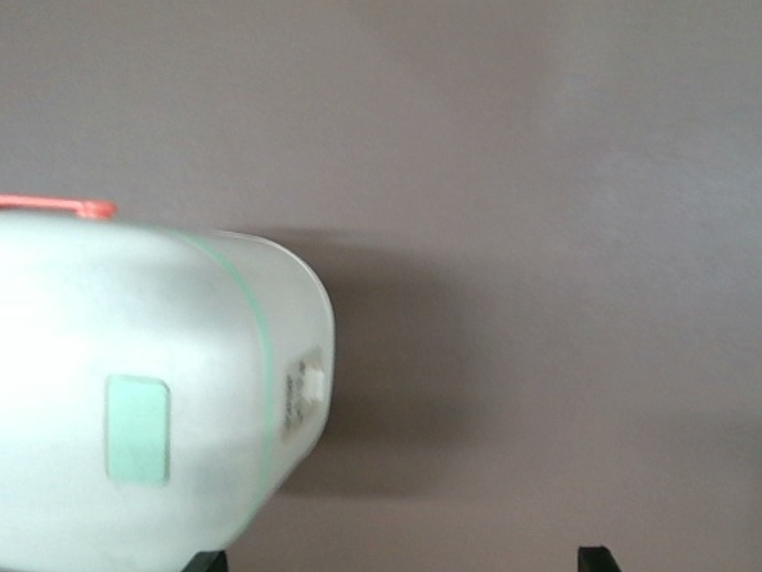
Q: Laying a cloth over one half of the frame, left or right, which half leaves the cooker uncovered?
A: right
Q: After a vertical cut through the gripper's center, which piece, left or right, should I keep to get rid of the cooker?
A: right
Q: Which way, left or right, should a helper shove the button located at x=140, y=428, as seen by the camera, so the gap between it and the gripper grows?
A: left
